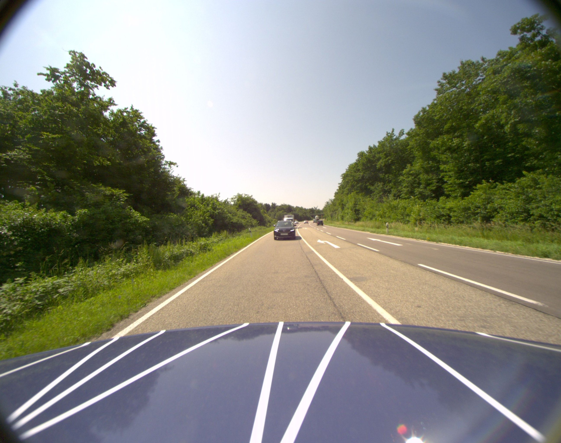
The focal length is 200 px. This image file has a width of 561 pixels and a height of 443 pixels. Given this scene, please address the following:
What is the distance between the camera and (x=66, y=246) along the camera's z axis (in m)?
7.16

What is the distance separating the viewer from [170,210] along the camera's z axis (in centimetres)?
2134

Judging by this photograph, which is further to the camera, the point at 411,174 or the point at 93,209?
the point at 411,174

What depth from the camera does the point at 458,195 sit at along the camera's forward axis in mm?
26331

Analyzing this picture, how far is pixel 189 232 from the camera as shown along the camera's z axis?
51.2 feet

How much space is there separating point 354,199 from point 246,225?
1018 inches

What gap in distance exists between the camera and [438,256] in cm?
834

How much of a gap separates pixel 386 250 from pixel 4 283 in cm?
1393

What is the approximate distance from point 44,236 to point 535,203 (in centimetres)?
2190

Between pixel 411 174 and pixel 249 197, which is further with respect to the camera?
pixel 249 197

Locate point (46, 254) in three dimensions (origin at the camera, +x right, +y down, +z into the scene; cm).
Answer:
(-794, 103, 665)

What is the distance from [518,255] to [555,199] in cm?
542

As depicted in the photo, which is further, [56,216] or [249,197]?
[249,197]

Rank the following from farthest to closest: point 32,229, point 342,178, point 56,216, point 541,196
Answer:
point 342,178
point 541,196
point 56,216
point 32,229

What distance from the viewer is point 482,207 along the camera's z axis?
13.5m

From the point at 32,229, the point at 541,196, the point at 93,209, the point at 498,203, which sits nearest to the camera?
the point at 32,229

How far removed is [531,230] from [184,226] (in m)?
23.8

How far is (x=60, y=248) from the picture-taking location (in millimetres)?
6874

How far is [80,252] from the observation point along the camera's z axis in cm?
770

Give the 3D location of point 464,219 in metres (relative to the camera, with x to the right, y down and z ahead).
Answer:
(14.02, -0.30, 15.10)

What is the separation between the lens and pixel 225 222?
24.4 metres

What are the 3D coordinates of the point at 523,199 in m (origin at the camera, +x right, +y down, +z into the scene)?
(13.49, -1.37, 10.99)

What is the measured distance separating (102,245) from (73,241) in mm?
1370
